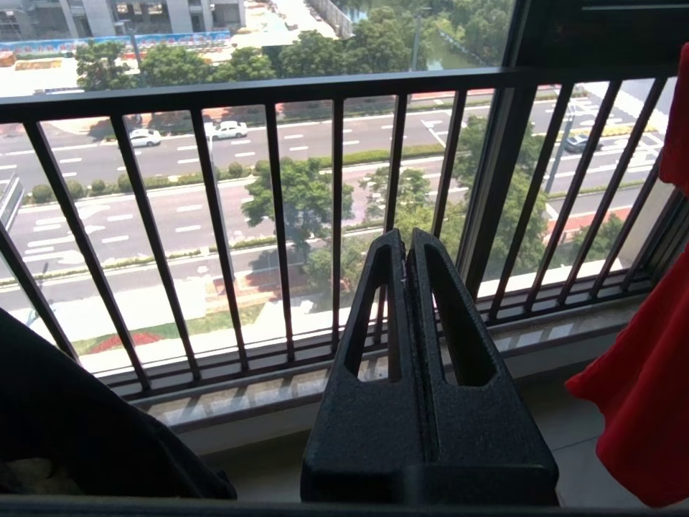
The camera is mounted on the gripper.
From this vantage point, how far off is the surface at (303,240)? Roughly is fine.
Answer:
43 in
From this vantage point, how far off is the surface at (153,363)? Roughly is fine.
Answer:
48 in
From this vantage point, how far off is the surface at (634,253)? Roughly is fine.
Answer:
58 in
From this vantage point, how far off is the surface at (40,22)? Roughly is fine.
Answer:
27 in
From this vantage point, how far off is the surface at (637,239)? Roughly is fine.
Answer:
57 in
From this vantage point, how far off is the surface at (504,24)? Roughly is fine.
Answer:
33 in
